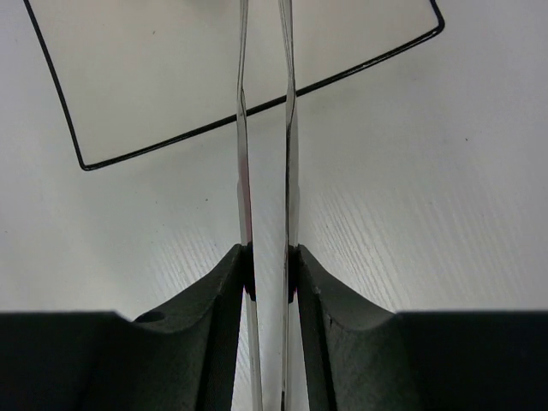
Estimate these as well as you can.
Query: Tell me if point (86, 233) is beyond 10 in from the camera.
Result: no
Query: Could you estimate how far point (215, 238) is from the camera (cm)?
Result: 21.2 cm
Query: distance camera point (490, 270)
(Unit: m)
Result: 0.204 m
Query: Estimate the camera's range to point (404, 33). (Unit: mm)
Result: 193 mm
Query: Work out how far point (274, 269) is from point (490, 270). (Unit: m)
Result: 0.133 m
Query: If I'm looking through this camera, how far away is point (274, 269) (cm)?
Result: 20.9 cm
